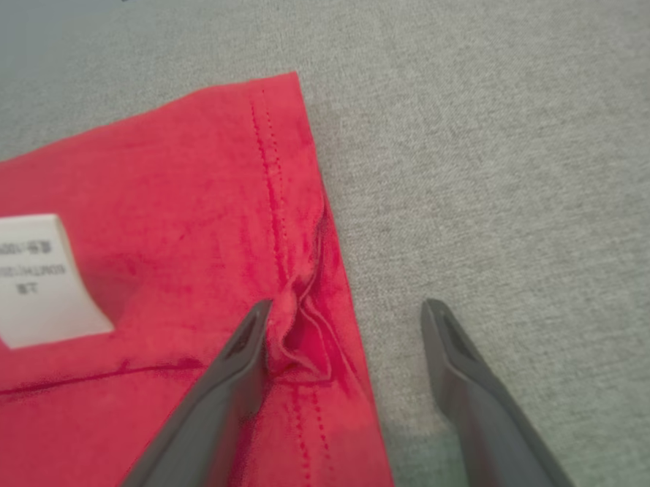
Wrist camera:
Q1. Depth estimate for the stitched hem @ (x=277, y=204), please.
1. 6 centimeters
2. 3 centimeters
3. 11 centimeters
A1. 3

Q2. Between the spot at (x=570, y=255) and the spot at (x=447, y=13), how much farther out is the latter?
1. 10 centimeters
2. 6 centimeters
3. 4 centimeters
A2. 2

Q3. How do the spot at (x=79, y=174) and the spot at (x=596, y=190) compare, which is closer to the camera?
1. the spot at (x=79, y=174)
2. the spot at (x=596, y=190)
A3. 2

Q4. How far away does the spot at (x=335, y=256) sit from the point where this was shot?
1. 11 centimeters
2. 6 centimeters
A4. 1

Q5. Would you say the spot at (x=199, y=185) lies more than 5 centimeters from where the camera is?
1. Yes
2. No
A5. 1

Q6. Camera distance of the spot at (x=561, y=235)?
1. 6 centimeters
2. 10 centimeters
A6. 2

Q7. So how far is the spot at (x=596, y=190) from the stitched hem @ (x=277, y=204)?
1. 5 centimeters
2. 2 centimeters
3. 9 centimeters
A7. 3

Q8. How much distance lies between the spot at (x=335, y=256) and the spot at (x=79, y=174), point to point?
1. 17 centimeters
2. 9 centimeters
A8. 2

